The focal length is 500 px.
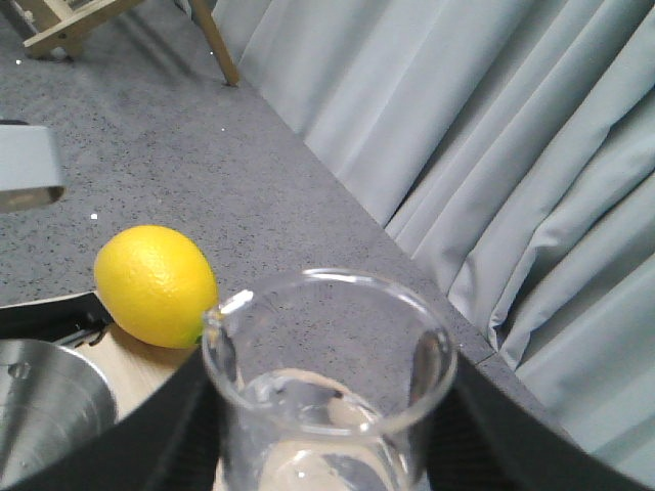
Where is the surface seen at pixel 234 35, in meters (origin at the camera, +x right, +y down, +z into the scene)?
(-0.153, -0.317, 0.801)

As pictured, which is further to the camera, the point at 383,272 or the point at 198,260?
the point at 383,272

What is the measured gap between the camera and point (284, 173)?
62.8 cm

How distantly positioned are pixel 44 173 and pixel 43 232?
23.7cm

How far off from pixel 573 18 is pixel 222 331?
19.60 inches

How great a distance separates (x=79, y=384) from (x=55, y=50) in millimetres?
534

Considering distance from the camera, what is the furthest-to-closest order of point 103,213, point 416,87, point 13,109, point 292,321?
1. point 416,87
2. point 13,109
3. point 103,213
4. point 292,321

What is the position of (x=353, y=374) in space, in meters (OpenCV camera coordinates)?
(0.006, 0.036, 0.129)

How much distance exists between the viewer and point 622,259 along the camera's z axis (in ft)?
1.551

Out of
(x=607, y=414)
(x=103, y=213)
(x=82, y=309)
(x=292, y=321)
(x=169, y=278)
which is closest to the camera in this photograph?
(x=292, y=321)

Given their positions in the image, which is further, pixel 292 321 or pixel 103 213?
pixel 103 213

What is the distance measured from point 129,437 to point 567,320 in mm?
524

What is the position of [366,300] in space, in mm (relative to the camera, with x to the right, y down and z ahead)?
(8, 16, 118)

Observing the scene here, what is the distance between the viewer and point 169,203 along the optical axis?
46.7 centimetres

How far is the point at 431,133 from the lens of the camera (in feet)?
1.968

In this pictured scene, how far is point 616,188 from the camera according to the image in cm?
45.9

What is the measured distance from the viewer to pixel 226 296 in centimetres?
41.2

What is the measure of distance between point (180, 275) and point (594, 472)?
256 millimetres

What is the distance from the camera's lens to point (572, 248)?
0.499 metres

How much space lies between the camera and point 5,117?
44.3cm

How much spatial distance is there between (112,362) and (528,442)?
276 millimetres

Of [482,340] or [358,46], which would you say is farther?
[358,46]

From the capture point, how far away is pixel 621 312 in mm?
475
